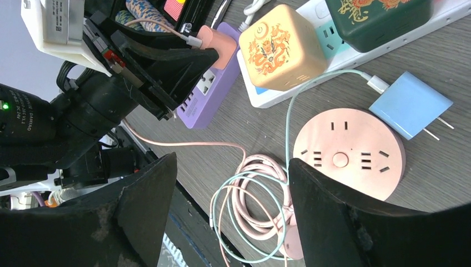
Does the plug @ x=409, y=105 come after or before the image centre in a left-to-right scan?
After.

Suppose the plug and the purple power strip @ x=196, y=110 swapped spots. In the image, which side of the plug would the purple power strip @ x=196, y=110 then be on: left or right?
Right.

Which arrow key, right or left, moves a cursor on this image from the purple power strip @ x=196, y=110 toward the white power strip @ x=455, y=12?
Right.

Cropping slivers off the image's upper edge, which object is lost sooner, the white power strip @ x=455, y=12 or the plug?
The white power strip.

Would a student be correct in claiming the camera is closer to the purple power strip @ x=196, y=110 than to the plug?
No.

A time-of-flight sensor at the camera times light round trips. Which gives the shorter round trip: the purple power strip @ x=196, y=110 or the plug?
The plug.

